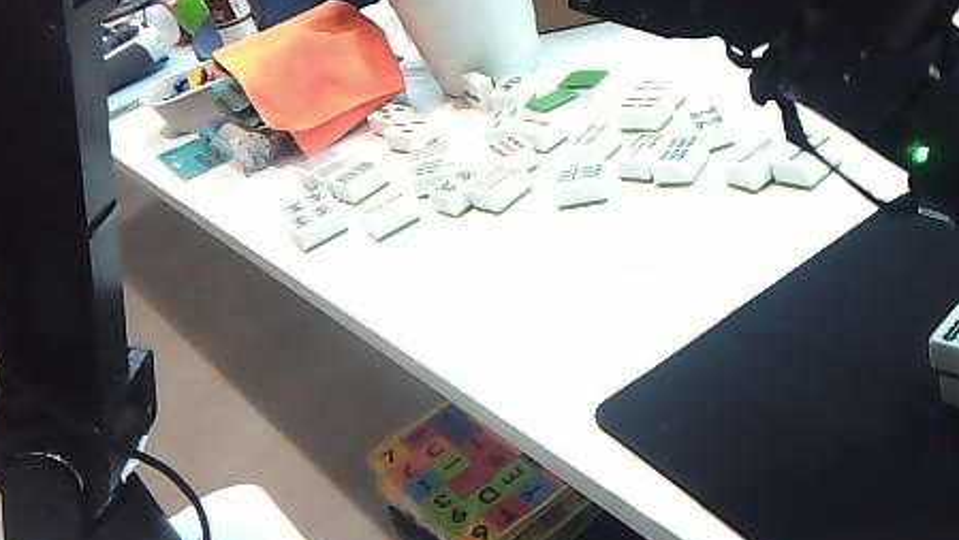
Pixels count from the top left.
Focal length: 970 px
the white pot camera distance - 99 cm
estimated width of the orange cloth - 16 cm
